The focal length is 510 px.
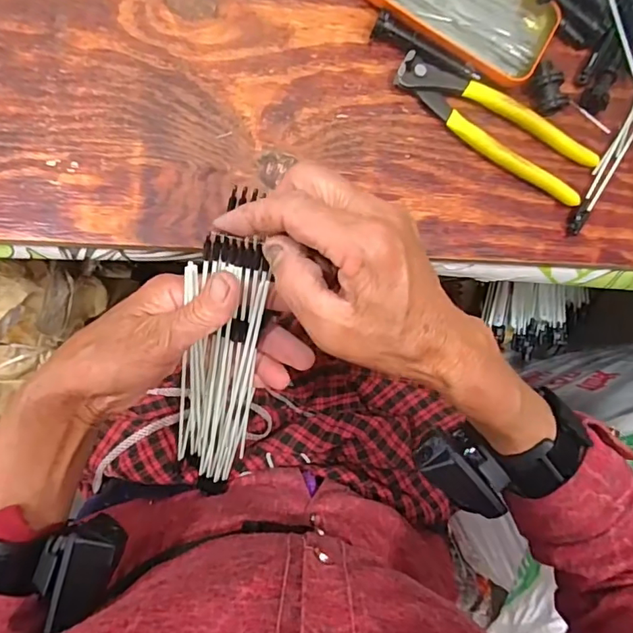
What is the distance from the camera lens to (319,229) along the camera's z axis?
0.244 m

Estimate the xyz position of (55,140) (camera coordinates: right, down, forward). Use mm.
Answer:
(-176, -119, 343)

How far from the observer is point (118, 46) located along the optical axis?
0.355 metres

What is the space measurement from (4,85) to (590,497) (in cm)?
44.7

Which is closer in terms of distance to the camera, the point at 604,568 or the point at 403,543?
the point at 604,568

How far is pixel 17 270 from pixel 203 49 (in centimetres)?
33.0

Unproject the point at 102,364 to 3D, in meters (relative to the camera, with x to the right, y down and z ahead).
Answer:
(-0.120, 0.027, 0.285)

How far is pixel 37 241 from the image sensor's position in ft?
1.121

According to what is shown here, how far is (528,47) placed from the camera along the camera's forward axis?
1.289 ft

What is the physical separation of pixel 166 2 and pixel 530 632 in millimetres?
588

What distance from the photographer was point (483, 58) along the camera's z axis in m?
0.382

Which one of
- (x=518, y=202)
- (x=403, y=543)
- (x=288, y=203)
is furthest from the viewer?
(x=403, y=543)

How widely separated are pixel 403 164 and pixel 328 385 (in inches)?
9.32

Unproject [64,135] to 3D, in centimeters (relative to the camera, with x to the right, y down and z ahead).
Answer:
(-17.0, -12.3, 34.4)

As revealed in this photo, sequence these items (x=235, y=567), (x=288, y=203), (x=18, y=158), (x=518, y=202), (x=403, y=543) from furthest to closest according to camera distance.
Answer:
(x=403, y=543) > (x=518, y=202) > (x=18, y=158) > (x=235, y=567) > (x=288, y=203)

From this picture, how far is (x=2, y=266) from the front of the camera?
542mm

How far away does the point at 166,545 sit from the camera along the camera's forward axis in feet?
1.330

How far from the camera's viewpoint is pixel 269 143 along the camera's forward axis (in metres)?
0.364

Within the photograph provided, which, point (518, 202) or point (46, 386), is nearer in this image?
point (46, 386)

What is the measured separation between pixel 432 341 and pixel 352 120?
0.198 meters

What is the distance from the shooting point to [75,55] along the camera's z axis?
350 millimetres

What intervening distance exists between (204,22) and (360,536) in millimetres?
420

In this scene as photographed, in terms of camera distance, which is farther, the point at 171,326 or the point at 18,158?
the point at 18,158
